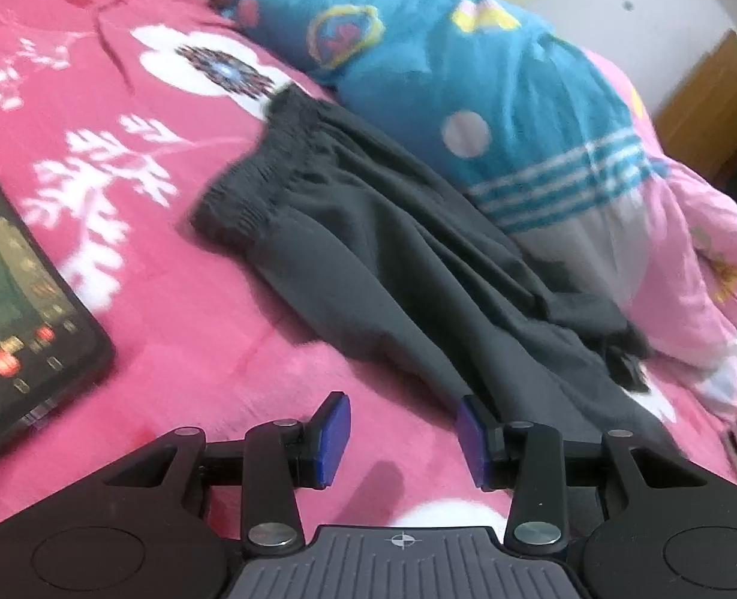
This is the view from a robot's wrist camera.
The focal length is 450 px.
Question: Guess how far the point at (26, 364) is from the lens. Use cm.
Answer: 10.3 cm

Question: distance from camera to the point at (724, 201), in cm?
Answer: 59.6 cm

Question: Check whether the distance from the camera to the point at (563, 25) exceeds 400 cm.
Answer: No

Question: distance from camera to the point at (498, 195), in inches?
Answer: 20.3 in

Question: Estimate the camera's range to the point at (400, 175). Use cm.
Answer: 45.8 cm

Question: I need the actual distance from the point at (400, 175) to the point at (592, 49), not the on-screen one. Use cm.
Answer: 229.8 cm

